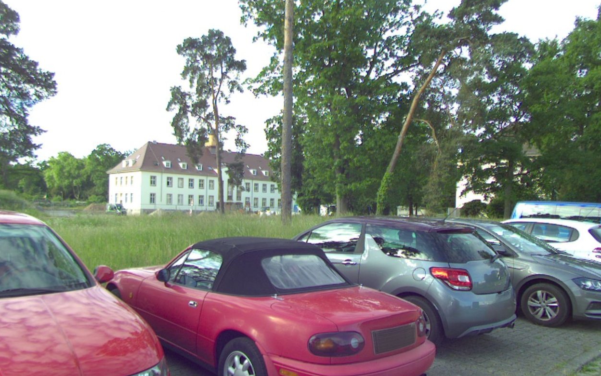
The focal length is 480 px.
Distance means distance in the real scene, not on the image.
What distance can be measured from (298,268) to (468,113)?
43.0 meters

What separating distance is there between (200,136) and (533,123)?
116 feet

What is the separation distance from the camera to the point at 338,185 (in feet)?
149

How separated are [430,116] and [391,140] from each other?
3810mm

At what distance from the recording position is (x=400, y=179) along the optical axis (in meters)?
47.1

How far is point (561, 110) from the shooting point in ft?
164

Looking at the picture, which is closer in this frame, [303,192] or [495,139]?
[495,139]

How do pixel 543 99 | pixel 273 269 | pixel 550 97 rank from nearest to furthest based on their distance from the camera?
pixel 273 269, pixel 543 99, pixel 550 97

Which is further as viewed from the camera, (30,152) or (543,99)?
(543,99)

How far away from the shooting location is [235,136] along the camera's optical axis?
184 ft

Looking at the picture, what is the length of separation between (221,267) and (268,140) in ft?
247

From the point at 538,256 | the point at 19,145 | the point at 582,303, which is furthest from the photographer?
the point at 19,145

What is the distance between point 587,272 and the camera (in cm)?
703

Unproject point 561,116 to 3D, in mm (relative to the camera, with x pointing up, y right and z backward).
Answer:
(6466, 24862, -49645)

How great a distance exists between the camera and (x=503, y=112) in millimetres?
52204

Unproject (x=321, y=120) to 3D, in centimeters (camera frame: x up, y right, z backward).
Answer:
(582, 181, -4378)

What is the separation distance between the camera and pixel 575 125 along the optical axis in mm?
60072

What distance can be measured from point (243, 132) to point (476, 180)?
25725 millimetres

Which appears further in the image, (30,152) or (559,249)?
(30,152)

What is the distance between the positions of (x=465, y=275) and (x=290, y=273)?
2224 millimetres

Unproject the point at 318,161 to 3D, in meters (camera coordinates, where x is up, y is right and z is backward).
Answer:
(2.44, 1.58, -46.42)

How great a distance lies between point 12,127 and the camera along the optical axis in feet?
135

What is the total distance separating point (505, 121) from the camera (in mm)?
59225
